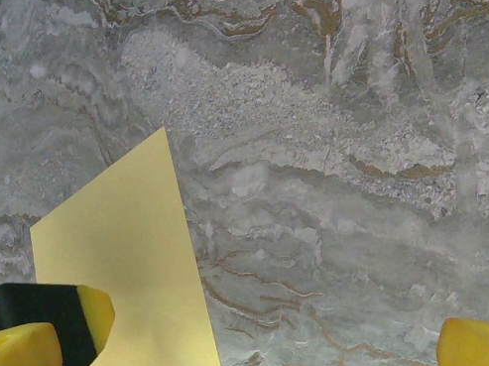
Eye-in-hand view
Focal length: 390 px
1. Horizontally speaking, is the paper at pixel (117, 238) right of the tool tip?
Nope.
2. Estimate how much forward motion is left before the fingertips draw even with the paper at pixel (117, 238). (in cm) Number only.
16
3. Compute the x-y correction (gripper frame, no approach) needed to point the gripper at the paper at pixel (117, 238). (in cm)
9 left; 7 down
